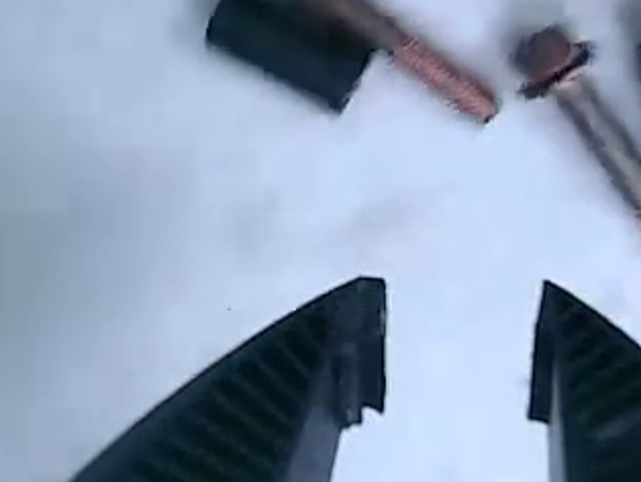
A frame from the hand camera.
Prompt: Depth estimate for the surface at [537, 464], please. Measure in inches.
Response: Approximately 9.0in.

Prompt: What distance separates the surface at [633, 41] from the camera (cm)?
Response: Approximately 19.9cm.

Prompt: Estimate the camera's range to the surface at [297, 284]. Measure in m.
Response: Approximately 0.225m.

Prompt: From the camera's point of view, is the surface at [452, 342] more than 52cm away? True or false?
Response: False.

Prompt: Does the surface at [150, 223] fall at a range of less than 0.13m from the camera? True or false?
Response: False.

